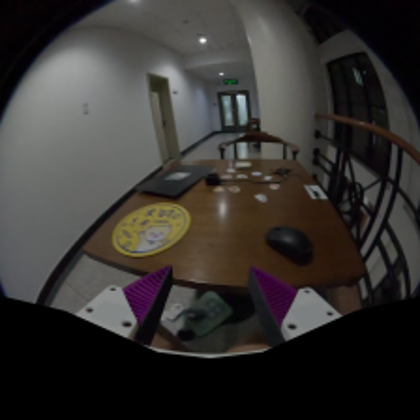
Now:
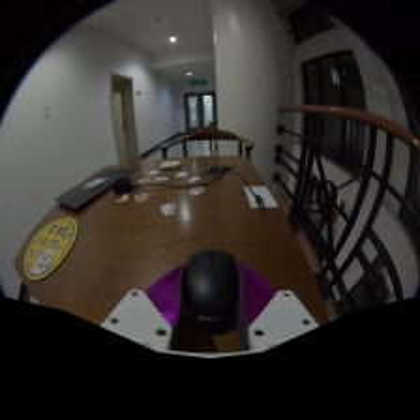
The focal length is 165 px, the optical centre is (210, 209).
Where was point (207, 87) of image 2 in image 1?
[239, 86]
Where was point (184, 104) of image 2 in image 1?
[218, 102]
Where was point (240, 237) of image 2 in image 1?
[311, 215]
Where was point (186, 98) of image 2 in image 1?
[220, 97]
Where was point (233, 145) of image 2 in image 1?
[278, 148]
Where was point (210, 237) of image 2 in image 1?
[295, 214]
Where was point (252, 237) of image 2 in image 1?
[317, 215]
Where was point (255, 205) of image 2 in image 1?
[314, 197]
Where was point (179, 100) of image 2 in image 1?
[213, 99]
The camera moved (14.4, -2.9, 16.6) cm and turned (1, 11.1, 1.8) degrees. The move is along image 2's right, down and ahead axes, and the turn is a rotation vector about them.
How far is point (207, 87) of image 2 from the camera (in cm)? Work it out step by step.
In image 1: (239, 86)
Lens distortion: too large to triangulate
Estimated depth: about 528.7 cm
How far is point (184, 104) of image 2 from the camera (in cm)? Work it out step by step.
In image 1: (218, 102)
Lens distortion: too large to triangulate
Estimated depth: about 573.5 cm
